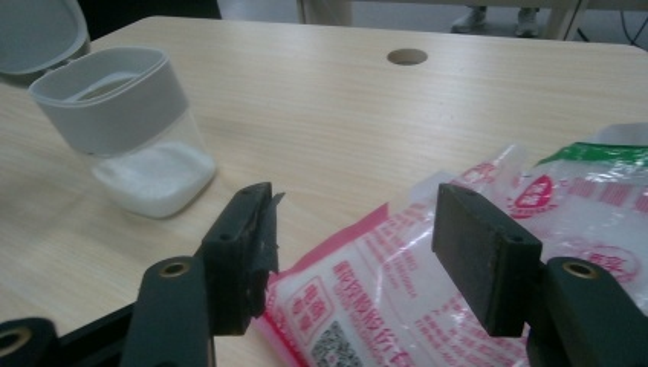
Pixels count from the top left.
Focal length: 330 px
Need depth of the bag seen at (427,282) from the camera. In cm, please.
13.7 centimetres.

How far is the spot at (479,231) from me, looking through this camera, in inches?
3.1 inches.

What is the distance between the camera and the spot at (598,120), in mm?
291 millimetres.

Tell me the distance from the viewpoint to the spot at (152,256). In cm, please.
23.3 centimetres.

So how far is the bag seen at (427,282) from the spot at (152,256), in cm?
19.0 centimetres.

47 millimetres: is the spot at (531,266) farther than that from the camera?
Yes.

